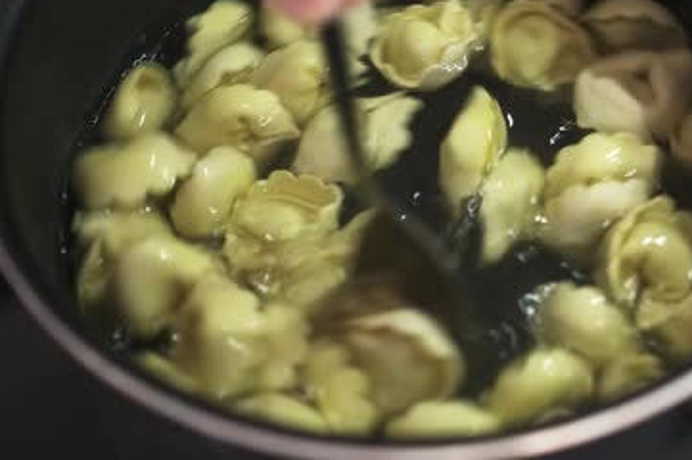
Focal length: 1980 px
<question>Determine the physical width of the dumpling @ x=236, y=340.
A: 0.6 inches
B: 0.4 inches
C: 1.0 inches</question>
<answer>C</answer>
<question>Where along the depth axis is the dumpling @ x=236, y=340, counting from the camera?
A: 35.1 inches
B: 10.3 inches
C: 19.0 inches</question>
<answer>C</answer>
